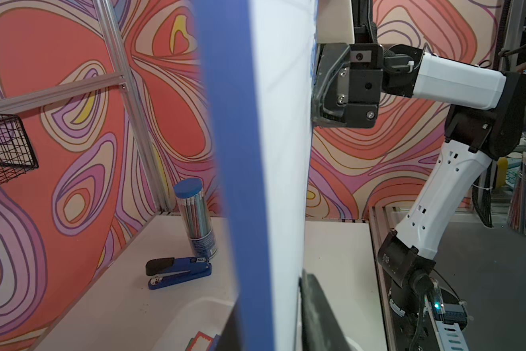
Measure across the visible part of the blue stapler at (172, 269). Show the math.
Physical span ≈ 14.9 cm
Opposite edges: (148, 275), (209, 260)
Span in pixels = sqrt((209 - 148)^2 + (275 - 260)^2) = 63 px
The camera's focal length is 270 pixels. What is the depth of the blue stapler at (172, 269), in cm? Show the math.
Depth = focal length * physical span / span in pixels = 270 * 14.9 / 63 = 63.9 cm
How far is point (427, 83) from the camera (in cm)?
37.3
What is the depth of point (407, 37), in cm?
64.8
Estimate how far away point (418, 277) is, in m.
0.453
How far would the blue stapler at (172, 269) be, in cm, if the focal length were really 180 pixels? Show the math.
Depth = focal length * physical span / span in pixels = 180 * 14.9 / 63 = 42.6 cm
